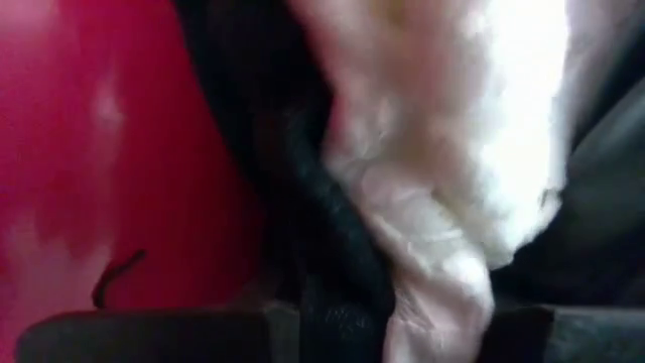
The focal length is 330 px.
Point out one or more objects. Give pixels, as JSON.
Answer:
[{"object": "white lacy garment", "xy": [455, 151]}, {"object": "black garment", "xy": [292, 202]}]

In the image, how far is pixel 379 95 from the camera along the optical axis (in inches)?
2.56

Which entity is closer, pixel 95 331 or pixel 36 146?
pixel 95 331

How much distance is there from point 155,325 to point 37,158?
0.126 meters

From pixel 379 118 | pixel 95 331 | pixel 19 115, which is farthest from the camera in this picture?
pixel 19 115

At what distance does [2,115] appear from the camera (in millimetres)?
112

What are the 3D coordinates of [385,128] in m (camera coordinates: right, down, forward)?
(0.012, -0.011, 0.066)

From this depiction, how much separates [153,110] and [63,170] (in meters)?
0.041

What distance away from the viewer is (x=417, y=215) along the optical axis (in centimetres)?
6.7

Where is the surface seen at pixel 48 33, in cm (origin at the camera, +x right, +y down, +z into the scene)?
(-9.8, -5.4, 11.5)

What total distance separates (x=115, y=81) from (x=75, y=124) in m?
0.023

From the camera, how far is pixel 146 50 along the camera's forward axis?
0.132 m

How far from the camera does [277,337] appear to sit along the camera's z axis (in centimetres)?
3.6

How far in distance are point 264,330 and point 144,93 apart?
0.133m

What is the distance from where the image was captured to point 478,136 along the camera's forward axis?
62 millimetres

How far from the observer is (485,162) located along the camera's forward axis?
6.2cm

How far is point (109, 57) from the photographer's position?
126 mm
